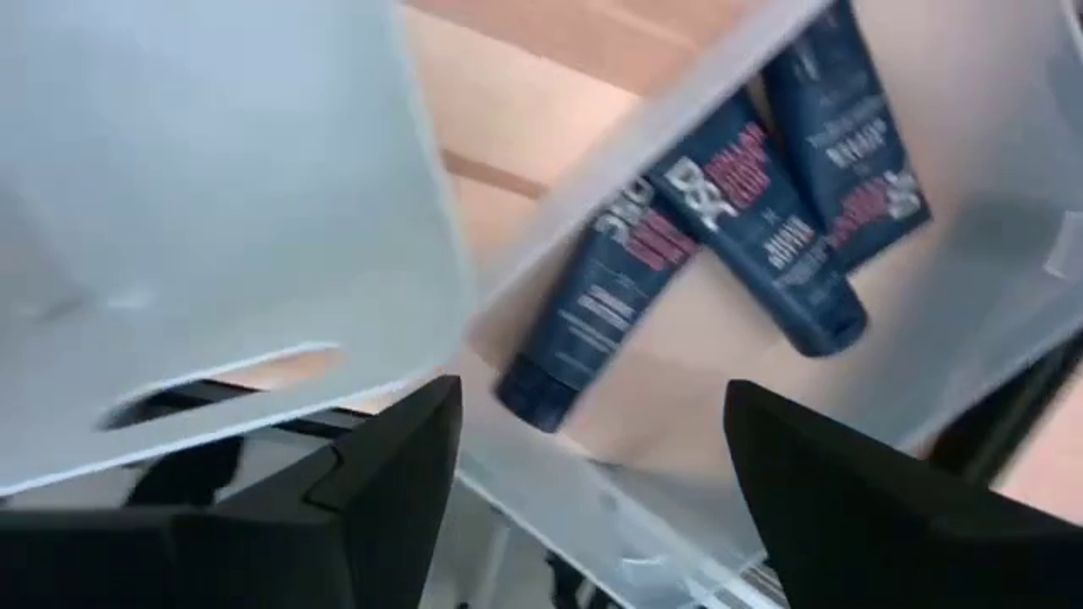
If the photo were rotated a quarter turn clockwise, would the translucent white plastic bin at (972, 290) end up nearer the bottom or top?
bottom

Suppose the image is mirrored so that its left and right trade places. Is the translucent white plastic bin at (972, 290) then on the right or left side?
left

